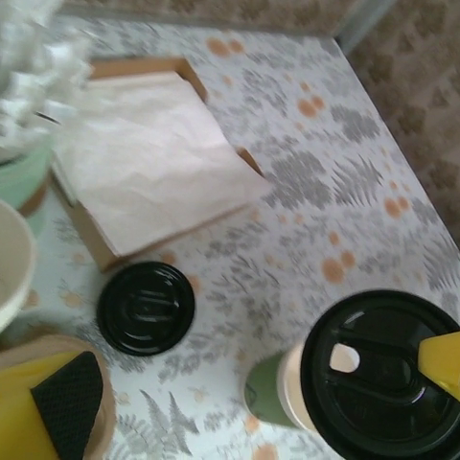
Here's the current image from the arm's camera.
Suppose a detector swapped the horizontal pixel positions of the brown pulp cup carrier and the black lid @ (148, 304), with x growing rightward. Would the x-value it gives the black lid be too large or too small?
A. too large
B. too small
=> B
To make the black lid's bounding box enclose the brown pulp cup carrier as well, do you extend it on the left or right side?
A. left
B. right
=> A
